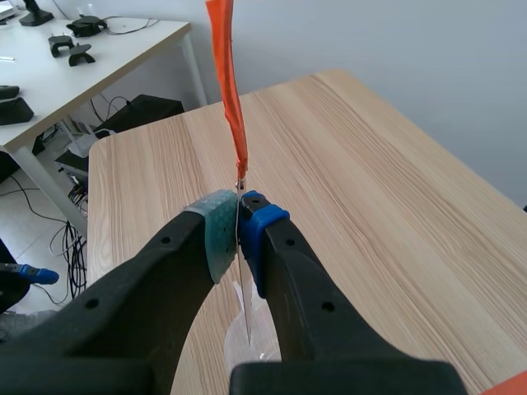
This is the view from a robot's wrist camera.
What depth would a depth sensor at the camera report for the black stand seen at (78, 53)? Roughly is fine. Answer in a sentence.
From where the picture was taken, the black stand seen at (78, 53) is about 972 millimeters away.
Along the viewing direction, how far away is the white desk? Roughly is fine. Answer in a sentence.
The white desk appears at a camera distance of 884 millimeters.
